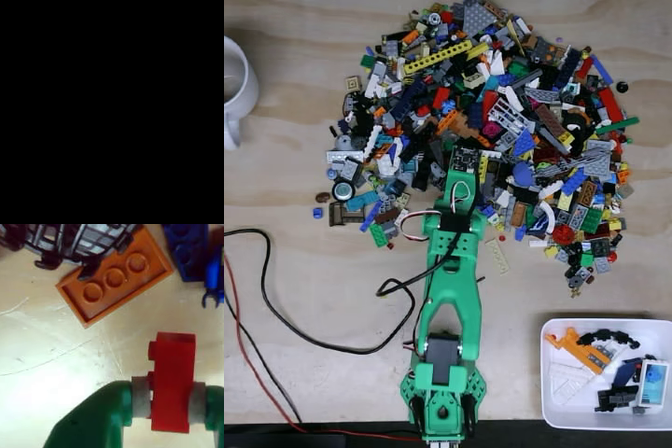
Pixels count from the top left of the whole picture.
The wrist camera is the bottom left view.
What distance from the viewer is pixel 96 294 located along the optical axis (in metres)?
0.15

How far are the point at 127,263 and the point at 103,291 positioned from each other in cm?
1.9

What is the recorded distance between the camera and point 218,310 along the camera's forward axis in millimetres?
148

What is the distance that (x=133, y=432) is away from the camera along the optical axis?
0.549 ft

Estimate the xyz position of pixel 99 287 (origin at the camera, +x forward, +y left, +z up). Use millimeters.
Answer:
(144, 6, 24)

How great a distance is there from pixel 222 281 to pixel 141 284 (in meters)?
0.04

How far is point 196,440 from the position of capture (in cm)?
16.6

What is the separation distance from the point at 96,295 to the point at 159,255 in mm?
37

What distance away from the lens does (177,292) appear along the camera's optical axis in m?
0.15

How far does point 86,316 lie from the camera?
150 mm

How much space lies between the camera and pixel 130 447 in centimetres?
17.0

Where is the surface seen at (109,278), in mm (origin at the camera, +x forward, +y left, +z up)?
(144, 1, 29)

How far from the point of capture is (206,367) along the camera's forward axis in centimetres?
15.6

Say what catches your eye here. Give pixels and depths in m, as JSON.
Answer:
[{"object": "orange plate", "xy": [115, 283], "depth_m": 0.145}]
